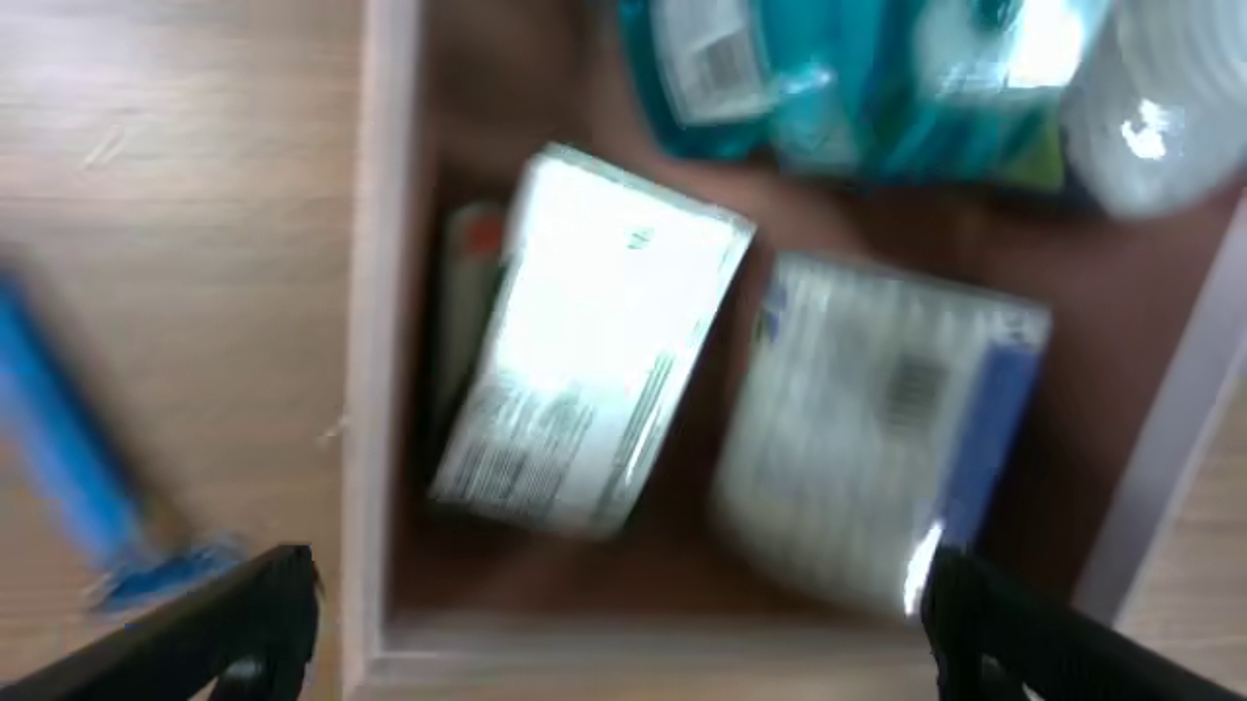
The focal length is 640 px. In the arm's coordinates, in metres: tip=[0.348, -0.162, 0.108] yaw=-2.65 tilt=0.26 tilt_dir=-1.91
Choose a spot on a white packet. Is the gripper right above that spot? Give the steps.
White packet: pixel (587, 351)
Spot straight below the gripper: (570, 416)
Offset right in the picture ≈ 0.004 m
Offset up in the picture ≈ 0.017 m
Picture right, in the arm's axes = (cos(yaw), sin(yaw)) = (cos(-2.65), sin(-2.65)) = (-0.882, -0.472)
Picture up, in the arm's axes = (-sin(yaw), cos(yaw)) = (0.472, -0.882)
Move = offset right * picture right + offset up * picture up = 0.004 * (-0.882, -0.472) + 0.017 * (0.472, -0.882) = (0.004, -0.017) m
New position = tip + move = (0.348, -0.162) + (0.004, -0.017) = (0.352, -0.179) m
Distance to move = sqrt(0.004^2 + (-0.017)^2) = 0.017 m
Lined up (within 0.02 m)? 0.017 < 0.02, so yes
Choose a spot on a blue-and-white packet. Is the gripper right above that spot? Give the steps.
Blue-and-white packet: pixel (877, 429)
Spot straight below the gripper: (570, 416)
Offset right in the picture ≈ 0.080 m
Offset up in the picture ≈ -0.007 m
Picture right, in the arm's axes = (cos(yaw), sin(yaw)) = (cos(-2.65), sin(-2.65)) = (-0.882, -0.472)
Picture up, in the arm's axes = (-sin(yaw), cos(yaw)) = (0.472, -0.882)
Move = offset right * picture right + offset up * picture up = 0.080 * (-0.882, -0.472) + (-0.007) * (0.472, -0.882) = (-0.074, -0.032) m
New position = tip + move = (0.348, -0.162) + (-0.074, -0.032) = (0.274, -0.194) m
Distance to move = sqrt((-0.074)^2 + (-0.032)^2) = 0.081 m
Lined up (within 0.02 m)? 0.081 >= 0.02, so no
